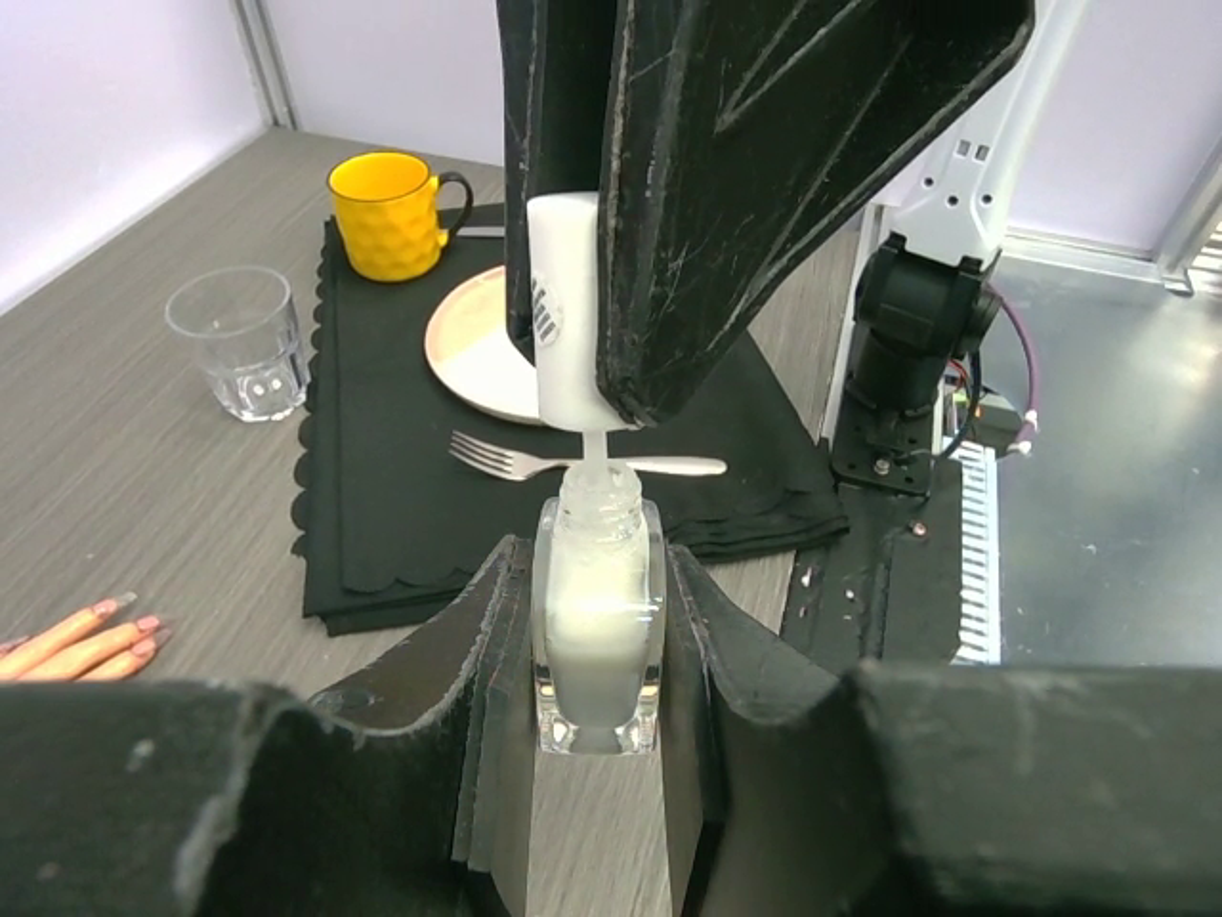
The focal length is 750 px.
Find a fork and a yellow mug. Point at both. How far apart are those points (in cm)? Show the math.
Fork: at (503, 463), depth ~ 52.6 cm
Yellow mug: at (384, 191), depth ~ 67.7 cm
Offset in the image plane ~ 27.8 cm
Depth offset = 67.7 - 52.6 = 15.1 cm
Straight-line distance = sqrt(offset in the image plane**2 + depth offset**2) = sqrt(27.8**2 + 15.1**2) = 31.6 cm
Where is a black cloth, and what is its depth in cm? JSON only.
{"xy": [401, 520], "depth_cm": 48.9}
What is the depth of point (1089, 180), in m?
0.72
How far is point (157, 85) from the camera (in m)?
0.78
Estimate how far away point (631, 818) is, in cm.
38.0
